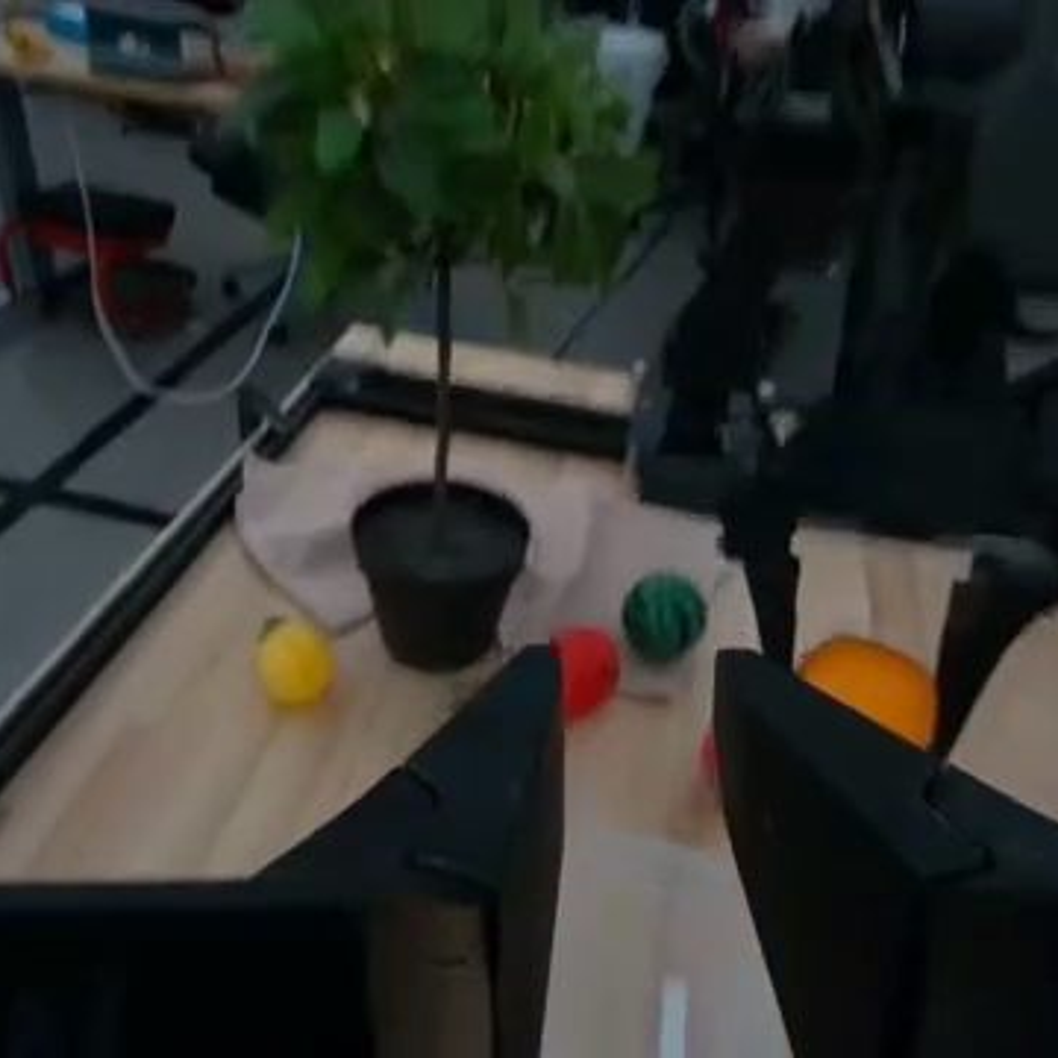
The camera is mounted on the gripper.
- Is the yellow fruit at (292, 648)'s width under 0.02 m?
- No.
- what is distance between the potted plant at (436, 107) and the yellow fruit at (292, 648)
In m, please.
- 0.349 m.
